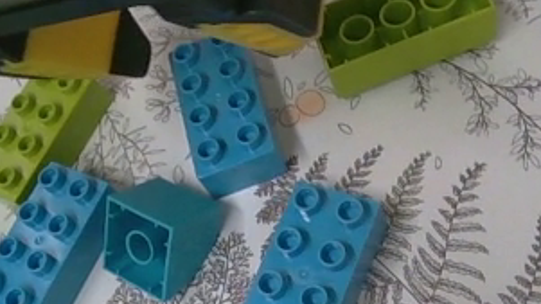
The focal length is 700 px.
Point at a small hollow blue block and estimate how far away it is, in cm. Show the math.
Position in the image: (159, 238)
Edge pixels: (129, 283), (179, 183)
Apparent size = √((179 − 129)² + (283 − 183)²) = 112 px
True size ≈ 4.3 cm
Depth = focal length × true size / apparent size = 700 × 4.3 / 112 = 26.9 cm
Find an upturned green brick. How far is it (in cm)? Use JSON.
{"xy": [407, 17], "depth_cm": 26.9}
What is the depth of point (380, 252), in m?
0.250
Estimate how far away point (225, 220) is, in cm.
27.4
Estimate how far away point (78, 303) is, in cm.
28.0
